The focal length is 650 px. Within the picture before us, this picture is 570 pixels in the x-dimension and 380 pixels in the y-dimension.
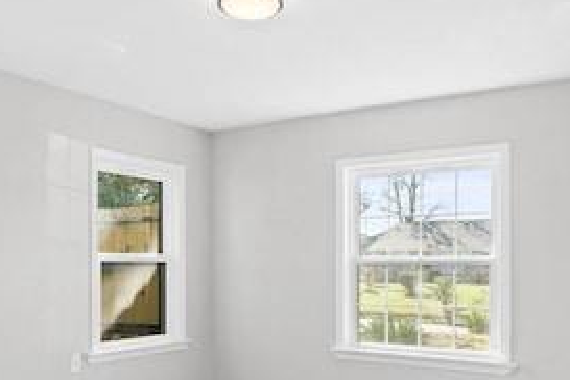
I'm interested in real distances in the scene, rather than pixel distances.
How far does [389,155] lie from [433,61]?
3.45ft

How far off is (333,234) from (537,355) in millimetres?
1723

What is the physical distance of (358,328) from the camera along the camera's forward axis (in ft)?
16.1

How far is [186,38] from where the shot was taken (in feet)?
11.6

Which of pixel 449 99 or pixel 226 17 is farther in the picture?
pixel 449 99

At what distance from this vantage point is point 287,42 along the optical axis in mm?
3570

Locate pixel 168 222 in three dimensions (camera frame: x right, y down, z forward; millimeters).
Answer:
(-960, 280, 5333)

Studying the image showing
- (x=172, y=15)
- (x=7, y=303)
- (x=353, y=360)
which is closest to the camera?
(x=172, y=15)

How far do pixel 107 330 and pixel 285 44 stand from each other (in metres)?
2.49

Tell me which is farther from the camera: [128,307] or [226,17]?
[128,307]

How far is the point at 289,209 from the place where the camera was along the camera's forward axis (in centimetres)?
523

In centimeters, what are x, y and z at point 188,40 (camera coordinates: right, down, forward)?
(-51, -78, 355)

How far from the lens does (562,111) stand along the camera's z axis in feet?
13.6

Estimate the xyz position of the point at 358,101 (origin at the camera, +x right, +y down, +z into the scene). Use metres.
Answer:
(0.52, -0.62, 4.72)

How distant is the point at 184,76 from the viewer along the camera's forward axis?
4.15 metres

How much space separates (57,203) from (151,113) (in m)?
1.13

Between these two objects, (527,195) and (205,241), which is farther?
(205,241)

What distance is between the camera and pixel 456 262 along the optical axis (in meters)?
4.51

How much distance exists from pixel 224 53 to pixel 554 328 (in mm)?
2638

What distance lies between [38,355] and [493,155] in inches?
129

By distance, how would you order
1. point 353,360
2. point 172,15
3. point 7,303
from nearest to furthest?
point 172,15 < point 7,303 < point 353,360

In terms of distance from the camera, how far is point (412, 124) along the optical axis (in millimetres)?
4716

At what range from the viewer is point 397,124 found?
478 cm
